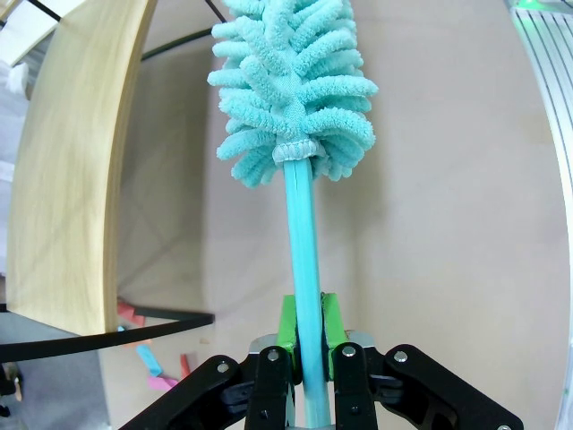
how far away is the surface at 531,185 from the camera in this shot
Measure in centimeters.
26.9 centimeters
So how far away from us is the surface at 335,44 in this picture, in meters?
0.108 meters
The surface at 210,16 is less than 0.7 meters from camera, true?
yes
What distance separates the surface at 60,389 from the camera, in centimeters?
130.7 centimeters
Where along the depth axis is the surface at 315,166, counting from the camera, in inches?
4.8 inches
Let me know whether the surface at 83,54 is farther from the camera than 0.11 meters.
yes
